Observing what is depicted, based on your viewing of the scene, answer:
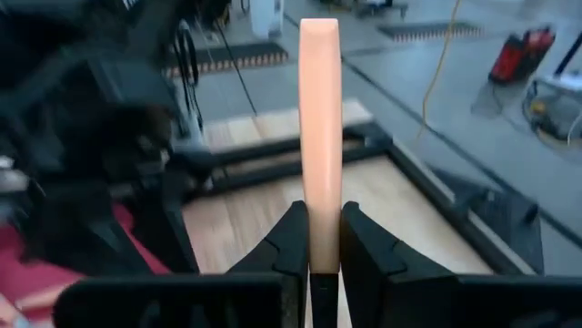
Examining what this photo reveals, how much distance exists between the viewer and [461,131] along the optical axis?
1960 mm

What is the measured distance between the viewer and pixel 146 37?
196 mm

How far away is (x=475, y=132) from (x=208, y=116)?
1.800m

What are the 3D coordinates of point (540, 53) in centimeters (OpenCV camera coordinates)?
(198.2, -89.4, 233.8)

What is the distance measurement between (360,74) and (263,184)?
2331 millimetres

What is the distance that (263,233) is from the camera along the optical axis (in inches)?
14.50

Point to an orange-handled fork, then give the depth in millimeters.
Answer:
(319, 128), 92 millimeters

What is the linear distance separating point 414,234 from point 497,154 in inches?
70.49

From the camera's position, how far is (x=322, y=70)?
0.090 metres

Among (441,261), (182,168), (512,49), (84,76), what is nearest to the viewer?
(84,76)

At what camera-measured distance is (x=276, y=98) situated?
2245mm

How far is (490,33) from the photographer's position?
3380 mm

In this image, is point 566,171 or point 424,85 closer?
point 566,171

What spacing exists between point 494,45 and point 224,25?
2.955 metres

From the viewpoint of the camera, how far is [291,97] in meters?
2.285

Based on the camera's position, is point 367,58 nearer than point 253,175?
No

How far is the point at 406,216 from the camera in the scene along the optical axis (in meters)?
0.407

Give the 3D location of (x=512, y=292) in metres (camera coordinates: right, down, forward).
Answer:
(0.026, 0.015, 0.034)
